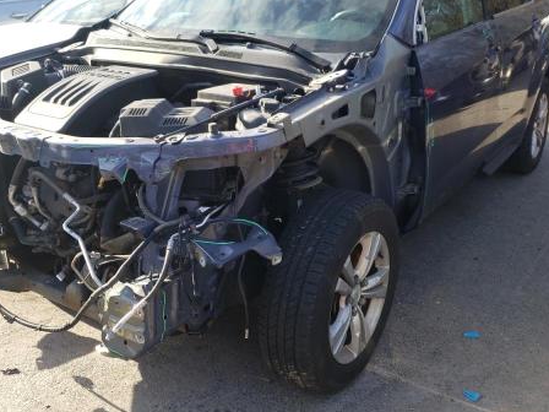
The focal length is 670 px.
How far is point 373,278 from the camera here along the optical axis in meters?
3.11

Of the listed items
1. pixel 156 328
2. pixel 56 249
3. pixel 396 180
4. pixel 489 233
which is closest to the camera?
pixel 156 328

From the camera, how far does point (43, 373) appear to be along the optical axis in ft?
10.4

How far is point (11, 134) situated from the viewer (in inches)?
104

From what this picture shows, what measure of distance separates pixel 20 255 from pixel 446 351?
210 centimetres

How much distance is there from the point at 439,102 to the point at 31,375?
244cm

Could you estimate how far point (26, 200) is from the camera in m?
2.97

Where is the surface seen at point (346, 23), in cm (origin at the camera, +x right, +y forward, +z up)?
(37, 340, 93)

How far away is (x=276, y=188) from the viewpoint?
2.90m

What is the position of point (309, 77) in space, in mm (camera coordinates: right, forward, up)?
(158, 3021, 579)

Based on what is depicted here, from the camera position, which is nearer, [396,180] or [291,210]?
[291,210]

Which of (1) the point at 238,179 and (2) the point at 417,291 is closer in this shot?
(1) the point at 238,179

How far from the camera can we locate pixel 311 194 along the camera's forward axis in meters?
2.98

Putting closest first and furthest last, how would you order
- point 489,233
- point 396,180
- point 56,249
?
point 56,249, point 396,180, point 489,233

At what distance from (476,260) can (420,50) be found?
5.08ft

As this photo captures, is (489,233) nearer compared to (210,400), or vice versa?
(210,400)

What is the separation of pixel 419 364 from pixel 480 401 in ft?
1.15

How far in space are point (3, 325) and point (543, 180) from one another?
450 cm

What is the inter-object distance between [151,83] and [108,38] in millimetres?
738

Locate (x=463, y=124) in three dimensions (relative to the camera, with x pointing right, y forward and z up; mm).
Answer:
(1120, 3942, 482)

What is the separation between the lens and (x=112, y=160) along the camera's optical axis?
7.82 ft

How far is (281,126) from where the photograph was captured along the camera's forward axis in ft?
8.18

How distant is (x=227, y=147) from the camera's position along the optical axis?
7.81ft
